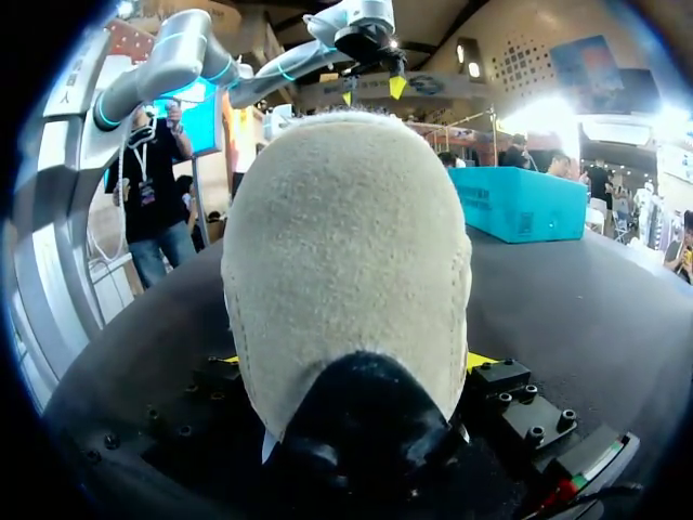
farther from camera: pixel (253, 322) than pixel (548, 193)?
no
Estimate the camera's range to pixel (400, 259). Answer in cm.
approximately 5.2 centimeters
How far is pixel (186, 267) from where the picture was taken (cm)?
approximately 34.4 centimeters
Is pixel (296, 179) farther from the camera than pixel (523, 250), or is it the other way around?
pixel (523, 250)
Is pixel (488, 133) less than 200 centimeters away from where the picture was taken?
no
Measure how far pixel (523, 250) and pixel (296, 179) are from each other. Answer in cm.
approximately 39.6 centimeters
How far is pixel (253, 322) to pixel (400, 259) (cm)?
approximately 4.0 centimeters
